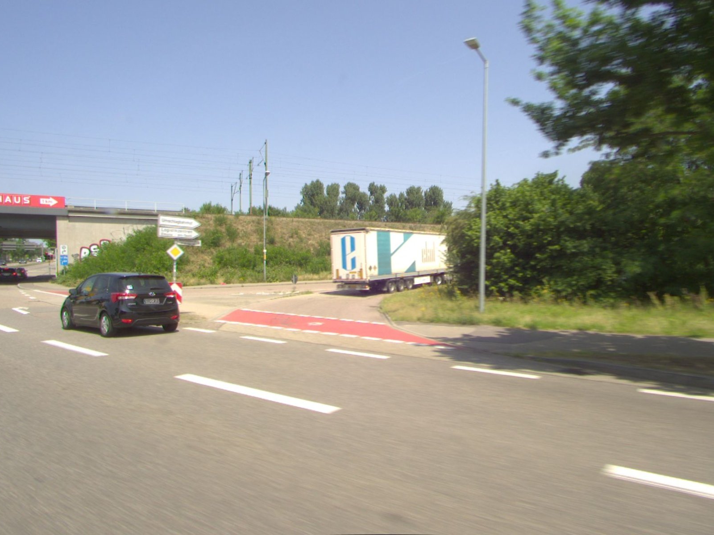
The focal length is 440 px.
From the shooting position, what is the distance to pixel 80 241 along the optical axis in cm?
4350

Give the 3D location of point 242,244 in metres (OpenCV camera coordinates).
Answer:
(-10.98, -2.13, 43.24)

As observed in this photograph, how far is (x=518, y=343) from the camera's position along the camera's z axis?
10.3 m

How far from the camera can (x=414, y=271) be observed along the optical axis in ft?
101

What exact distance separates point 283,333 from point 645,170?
13.8m

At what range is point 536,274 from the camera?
17.7m

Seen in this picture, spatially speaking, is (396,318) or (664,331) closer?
(664,331)

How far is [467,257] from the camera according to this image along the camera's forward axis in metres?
21.2

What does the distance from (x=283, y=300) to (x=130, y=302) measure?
1285 cm

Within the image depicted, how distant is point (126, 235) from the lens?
4499 cm

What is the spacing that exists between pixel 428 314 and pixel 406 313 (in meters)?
1.64

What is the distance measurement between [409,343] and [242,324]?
6043 millimetres

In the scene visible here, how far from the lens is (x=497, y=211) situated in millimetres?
20153

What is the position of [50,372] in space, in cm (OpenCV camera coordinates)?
(-481, 159, 716)

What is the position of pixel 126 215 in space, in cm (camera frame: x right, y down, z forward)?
(-2268, -489, 4468)

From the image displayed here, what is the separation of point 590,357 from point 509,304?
23.4 feet

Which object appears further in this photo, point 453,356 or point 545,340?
point 545,340

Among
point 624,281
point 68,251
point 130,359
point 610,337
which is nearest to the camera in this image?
point 130,359

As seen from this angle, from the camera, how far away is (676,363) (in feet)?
23.5

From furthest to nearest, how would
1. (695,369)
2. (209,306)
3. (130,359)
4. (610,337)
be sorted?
(209,306) > (610,337) > (130,359) > (695,369)

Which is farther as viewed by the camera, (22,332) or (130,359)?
(22,332)

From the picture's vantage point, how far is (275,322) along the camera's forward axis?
14.8m

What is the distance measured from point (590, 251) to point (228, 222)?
3653 centimetres
